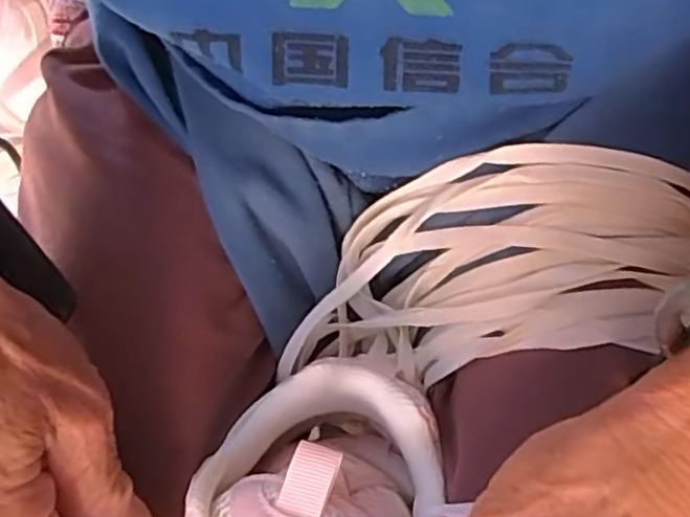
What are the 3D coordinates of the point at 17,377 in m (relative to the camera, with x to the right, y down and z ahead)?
(-0.088, 0.032, 0.191)

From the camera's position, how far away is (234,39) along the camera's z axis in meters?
0.258

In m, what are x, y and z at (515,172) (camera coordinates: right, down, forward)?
(0.071, -0.036, 0.281)

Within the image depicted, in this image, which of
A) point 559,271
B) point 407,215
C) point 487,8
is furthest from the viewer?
point 407,215

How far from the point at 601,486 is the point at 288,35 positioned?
0.612ft

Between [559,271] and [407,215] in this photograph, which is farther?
[407,215]

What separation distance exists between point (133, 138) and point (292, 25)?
10.0cm

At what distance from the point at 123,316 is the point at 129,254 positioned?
0.090 feet

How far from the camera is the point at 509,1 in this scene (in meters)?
0.234

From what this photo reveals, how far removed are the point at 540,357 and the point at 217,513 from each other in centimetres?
13.3

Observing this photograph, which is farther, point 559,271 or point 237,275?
point 237,275

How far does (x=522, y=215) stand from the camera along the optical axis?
28.1 centimetres

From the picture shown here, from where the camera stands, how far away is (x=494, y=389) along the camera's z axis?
0.266 metres

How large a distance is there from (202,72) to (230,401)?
142 millimetres

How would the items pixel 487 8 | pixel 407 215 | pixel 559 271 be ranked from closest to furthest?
1. pixel 487 8
2. pixel 559 271
3. pixel 407 215

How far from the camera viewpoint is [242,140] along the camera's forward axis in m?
0.309

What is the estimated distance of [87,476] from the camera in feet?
0.684

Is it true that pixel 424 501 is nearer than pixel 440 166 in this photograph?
Yes

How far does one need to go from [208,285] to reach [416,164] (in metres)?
0.104

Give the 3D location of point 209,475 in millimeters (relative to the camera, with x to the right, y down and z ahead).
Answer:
(-47, 76, 246)

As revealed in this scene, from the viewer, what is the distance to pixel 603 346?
266 millimetres

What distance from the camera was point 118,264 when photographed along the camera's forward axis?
28.5 centimetres

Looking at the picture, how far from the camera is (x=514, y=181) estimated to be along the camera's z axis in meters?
0.281
